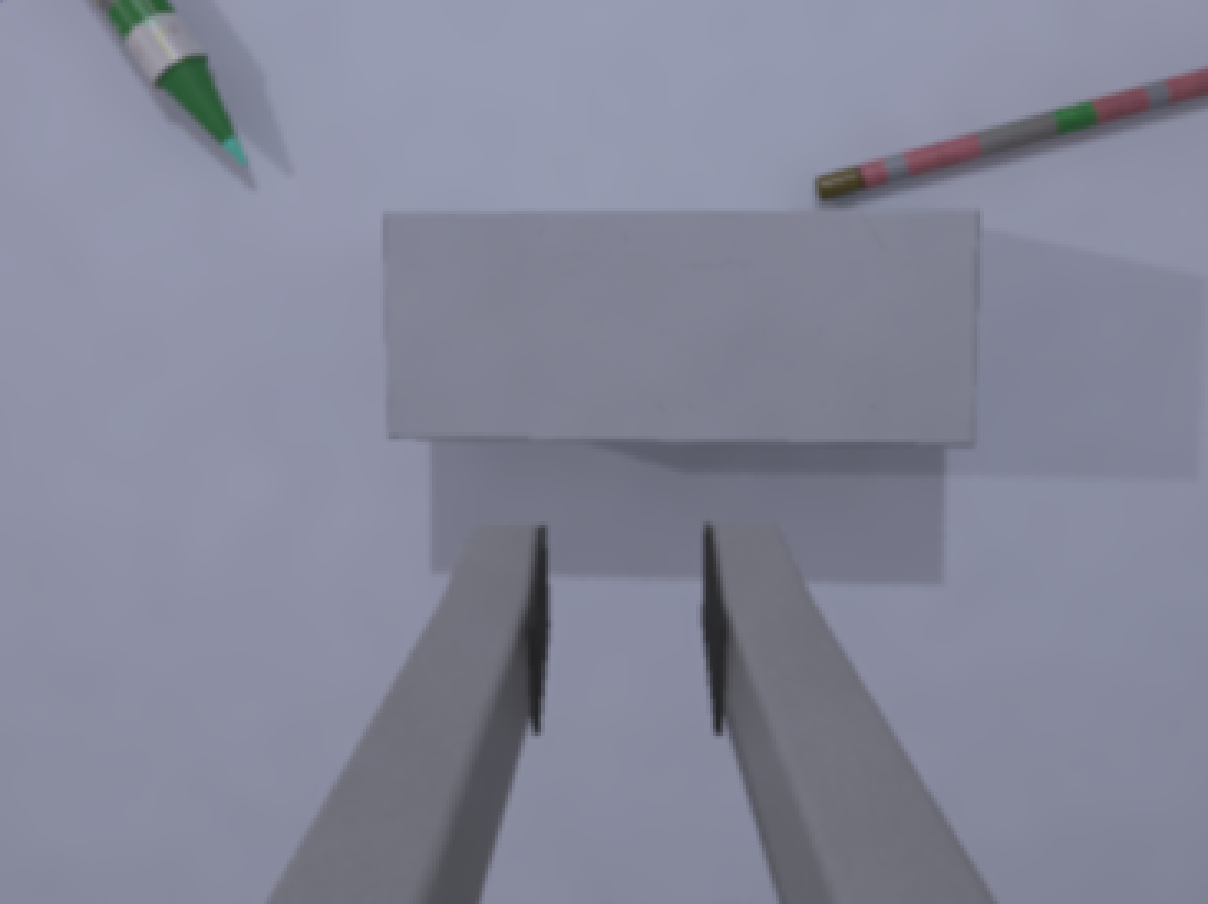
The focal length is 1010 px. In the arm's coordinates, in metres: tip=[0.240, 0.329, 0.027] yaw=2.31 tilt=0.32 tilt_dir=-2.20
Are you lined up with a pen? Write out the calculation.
Pen: at (1034, 130)
Spot straight below the gripper: (649, 442)
Gap right in the picture ≈ 0.101 m
Gap up in the picture ≈ 0.074 m
Picture right, in the arm's axes = (cos(yaw), sin(yaw)) = (cos(2.31), sin(2.31)) = (-0.674, 0.739)
Picture up, in the arm's axes = (-sin(yaw), cos(yaw)) = (-0.739, -0.674)
Move = gap right × picture right + gap up × picture up = 0.101 × (-0.674, 0.739) + 0.074 × (-0.739, -0.674) = (-0.123, 0.025) m
New position = tip + move = (0.240, 0.329) + (-0.123, 0.025) = (0.117, 0.354) m
Distance to move = √((-0.123)² + 0.025²) = 0.126 m
Lined up (within 0.02 m)? 0.126 ≥ 0.02, so no
